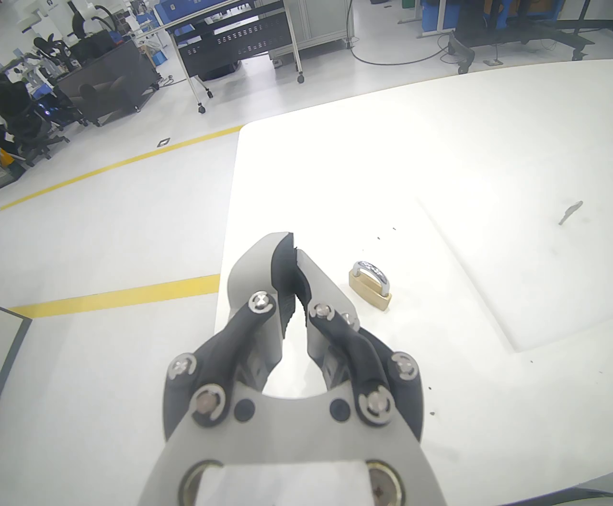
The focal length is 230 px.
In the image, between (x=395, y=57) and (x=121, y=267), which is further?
(x=395, y=57)

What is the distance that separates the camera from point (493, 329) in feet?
0.654

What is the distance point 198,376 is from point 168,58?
5695 millimetres

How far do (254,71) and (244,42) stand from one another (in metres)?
0.700

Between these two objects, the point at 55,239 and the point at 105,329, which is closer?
the point at 105,329

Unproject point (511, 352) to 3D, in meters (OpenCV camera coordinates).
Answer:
(0.187, 0.087, 0.187)

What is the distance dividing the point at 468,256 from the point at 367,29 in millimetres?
3714

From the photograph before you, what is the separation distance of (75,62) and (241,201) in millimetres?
3709

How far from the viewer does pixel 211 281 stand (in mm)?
1145

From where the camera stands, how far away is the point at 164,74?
3.317 m

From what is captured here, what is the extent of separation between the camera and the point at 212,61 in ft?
6.424

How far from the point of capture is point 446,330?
0.208 m

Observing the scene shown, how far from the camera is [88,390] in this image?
0.975 metres

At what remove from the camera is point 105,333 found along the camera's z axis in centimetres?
111.1

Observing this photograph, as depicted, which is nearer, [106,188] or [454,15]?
[106,188]

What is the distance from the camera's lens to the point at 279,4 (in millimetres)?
1755

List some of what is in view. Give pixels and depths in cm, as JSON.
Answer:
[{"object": "lock", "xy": [370, 287], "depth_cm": 21.6}]

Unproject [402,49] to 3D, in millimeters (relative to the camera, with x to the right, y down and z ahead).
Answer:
(1036, -1995, 2122)
